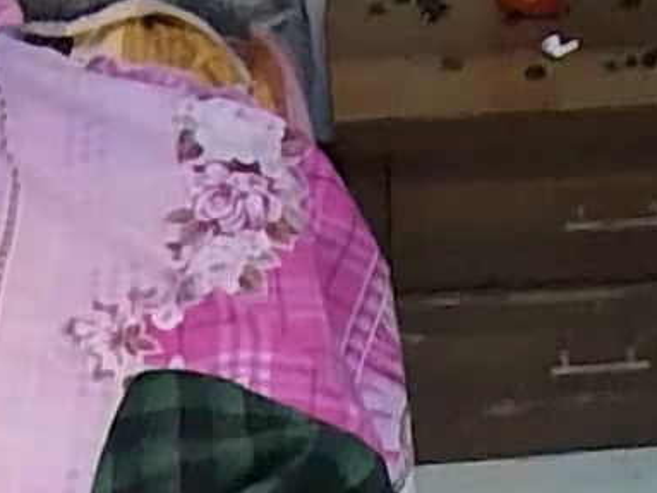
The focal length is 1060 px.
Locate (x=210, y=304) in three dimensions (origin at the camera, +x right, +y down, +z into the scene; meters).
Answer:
(-0.072, 0.036, 0.661)

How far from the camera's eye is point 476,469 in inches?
43.50

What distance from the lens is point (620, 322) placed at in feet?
3.122

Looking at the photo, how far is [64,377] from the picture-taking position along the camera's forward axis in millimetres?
634

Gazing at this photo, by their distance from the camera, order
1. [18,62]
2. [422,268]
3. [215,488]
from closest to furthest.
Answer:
1. [215,488]
2. [18,62]
3. [422,268]

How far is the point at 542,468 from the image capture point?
1.093 meters

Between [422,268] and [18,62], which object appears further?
[422,268]

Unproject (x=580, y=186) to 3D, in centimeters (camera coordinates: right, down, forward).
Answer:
(20.3, -4.9, 83.9)

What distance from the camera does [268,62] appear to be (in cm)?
88.2

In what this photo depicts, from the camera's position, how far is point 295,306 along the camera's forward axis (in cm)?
67.5

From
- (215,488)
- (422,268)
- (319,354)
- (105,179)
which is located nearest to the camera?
(215,488)

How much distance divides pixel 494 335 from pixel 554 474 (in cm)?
21.6

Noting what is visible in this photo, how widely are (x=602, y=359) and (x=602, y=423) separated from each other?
0.117 metres

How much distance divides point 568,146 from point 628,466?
44.8 cm

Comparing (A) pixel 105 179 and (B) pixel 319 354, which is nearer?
(B) pixel 319 354

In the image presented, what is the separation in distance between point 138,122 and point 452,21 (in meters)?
0.277

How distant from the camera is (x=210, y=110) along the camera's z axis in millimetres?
738

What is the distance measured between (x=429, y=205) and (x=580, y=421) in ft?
1.137

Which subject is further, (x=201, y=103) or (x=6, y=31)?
(x=6, y=31)

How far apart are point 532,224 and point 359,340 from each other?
203 mm

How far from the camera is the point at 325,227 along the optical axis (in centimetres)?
73.9

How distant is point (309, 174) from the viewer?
2.437 feet

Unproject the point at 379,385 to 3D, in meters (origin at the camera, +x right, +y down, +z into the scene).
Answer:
(0.037, 0.100, 0.764)
